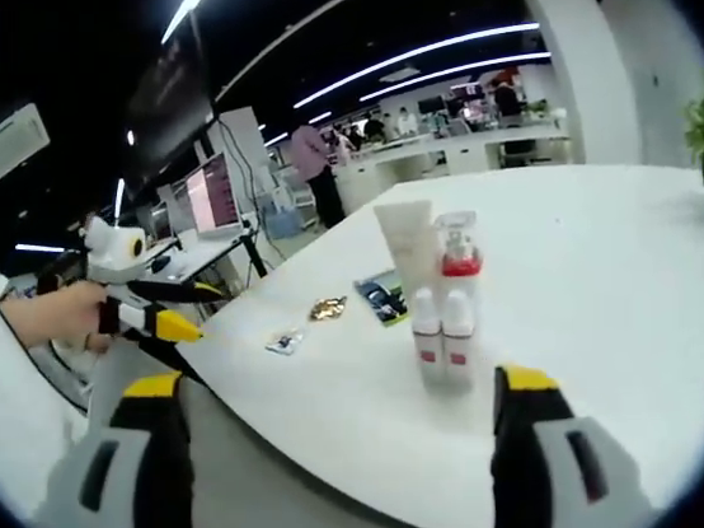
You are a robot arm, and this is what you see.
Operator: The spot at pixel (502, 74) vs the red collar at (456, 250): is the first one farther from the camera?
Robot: Yes.
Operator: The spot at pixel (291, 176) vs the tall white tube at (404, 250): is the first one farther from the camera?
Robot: Yes.
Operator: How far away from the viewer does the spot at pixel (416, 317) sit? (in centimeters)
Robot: It's about 22.9 centimeters away.
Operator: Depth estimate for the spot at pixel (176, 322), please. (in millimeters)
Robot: About 214 millimeters from the camera.
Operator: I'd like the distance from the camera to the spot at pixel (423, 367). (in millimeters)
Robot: It's about 253 millimeters away.
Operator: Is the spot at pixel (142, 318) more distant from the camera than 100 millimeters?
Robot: Yes.
